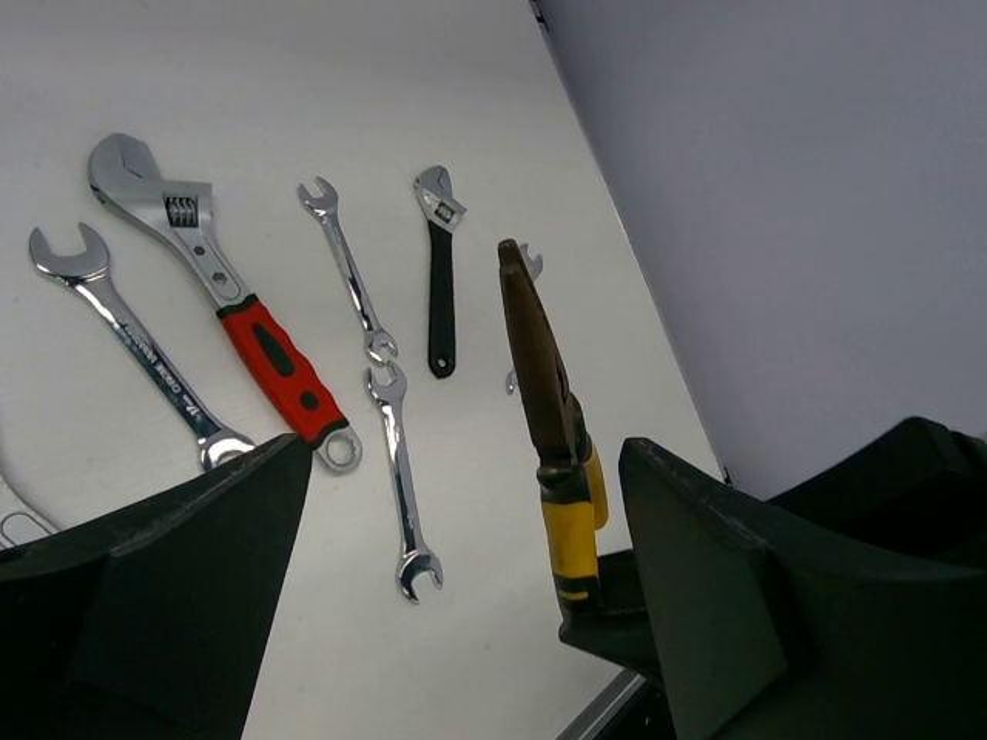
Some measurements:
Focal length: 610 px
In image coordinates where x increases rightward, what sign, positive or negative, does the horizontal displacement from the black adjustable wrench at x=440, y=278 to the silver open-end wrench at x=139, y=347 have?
negative
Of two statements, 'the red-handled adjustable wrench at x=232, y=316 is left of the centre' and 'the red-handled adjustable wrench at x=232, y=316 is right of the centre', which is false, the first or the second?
the second
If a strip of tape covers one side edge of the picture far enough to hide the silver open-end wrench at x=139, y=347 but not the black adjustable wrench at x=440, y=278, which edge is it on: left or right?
left
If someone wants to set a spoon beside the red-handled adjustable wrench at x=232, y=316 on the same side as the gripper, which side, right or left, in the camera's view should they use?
right
